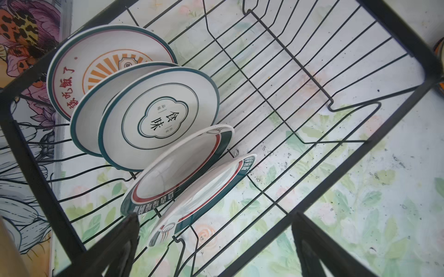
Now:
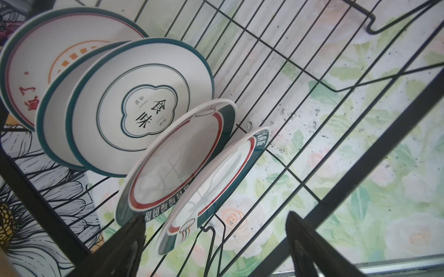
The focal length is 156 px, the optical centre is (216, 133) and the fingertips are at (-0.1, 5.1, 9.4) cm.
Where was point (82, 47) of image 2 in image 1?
[124, 52]
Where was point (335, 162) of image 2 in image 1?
[296, 198]
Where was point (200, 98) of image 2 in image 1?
[203, 119]
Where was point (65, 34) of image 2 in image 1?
[117, 41]
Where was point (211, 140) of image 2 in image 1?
[204, 157]
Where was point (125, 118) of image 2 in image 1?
[144, 118]
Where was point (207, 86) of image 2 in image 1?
[212, 112]
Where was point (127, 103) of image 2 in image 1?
[152, 107]
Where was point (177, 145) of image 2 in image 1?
[181, 153]
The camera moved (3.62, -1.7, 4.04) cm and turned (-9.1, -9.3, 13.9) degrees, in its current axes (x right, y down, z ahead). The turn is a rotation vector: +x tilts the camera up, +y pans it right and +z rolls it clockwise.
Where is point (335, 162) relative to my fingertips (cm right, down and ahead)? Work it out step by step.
In image 1: (296, 198)
Lens distortion: small, but non-square pixels can throw off triangulation
Depth ≈ 24.3 cm
Right of the camera ≈ 18.6 cm
Down from the camera ≈ 4.2 cm
From the fingertips = (right, down, depth) − fingertips = (18.6, 4.2, 24.3) − (-0.1, 5.1, 9.4) = (18.7, -0.9, 14.9) cm
Between the fingers? no
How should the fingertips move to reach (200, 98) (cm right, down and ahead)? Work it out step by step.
In image 1: (203, 119)
Lens distortion: small
With the camera's turn undone = (203, 119) rotated by (9.1, 9.3, -13.9) degrees = (222, 94)
Parallax in x = 222 − 200 = 22 px
Pixels from centre = 222 − 216 = 6 px
Depth = (focal length × move right − pixels from centre × move ahead) / parallax = (156 × 3.62 − 6 × 4.04) / 22 = (564.72 − 24.24) / 22 = 540.48 / 22 = 24.6 cm
Right of the camera ≈ -2.6 cm
Down from the camera ≈ -5.2 cm
From the fingertips = (right, down, depth) − fingertips = (-2.6, -5.2, 24.6) − (-0.1, 5.1, 9.4) = (-2.5, -10.3, 15.2) cm
Between the fingers? no
